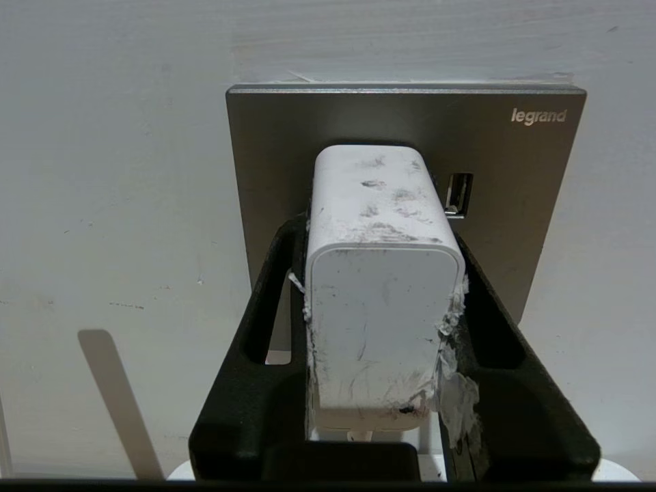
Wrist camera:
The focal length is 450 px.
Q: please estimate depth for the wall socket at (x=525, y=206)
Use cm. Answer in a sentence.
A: Seen from the camera, the wall socket at (x=525, y=206) lies at a depth of 12.5 cm.
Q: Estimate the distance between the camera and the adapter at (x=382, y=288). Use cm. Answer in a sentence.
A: From where the picture was taken, the adapter at (x=382, y=288) is about 8.9 cm away.
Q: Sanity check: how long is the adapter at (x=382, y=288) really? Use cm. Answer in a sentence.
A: The longest measurement of the adapter at (x=382, y=288) is around 7.1 cm.
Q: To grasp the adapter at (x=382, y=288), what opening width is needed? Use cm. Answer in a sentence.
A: To grasp the adapter at (x=382, y=288), the gripper must open about 3.2 cm.
